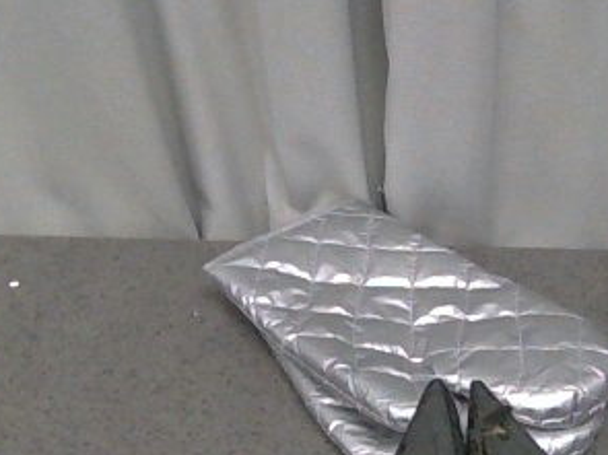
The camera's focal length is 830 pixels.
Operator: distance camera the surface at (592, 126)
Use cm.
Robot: Maybe 61.4 centimeters.
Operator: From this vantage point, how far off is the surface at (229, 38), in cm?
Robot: Its depth is about 61.5 centimeters.
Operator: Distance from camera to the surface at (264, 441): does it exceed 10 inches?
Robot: Yes.
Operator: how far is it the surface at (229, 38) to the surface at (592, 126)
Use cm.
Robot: It comes to 28.0 centimeters.
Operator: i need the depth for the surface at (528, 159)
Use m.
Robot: Estimated at 0.636 meters.
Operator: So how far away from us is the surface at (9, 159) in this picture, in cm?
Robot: Around 66.6 centimeters.
